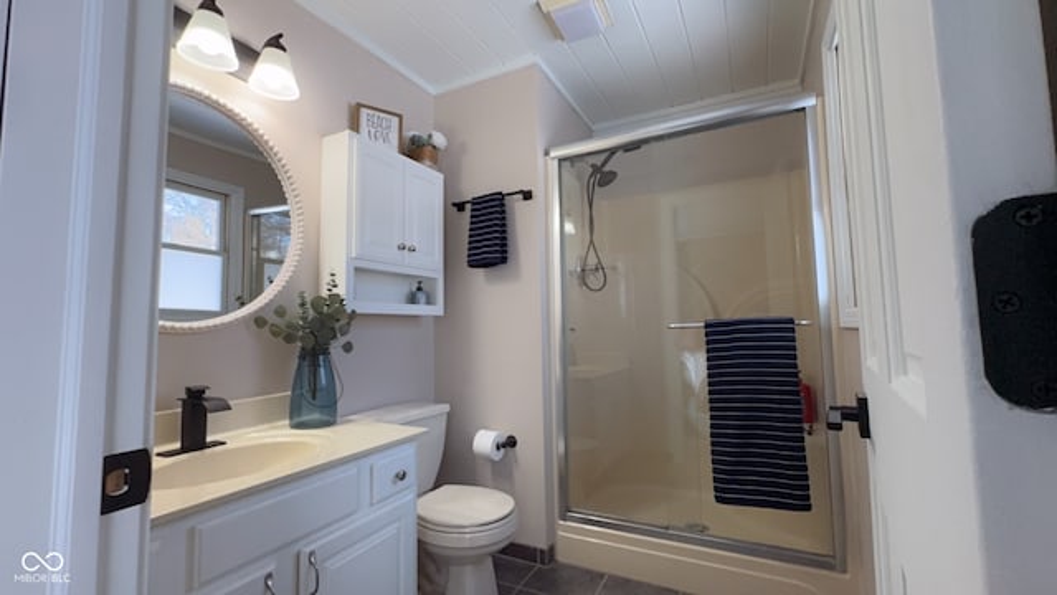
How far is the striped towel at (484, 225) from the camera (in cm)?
212.9
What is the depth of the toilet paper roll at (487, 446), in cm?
200.6
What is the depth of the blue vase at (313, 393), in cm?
150.7
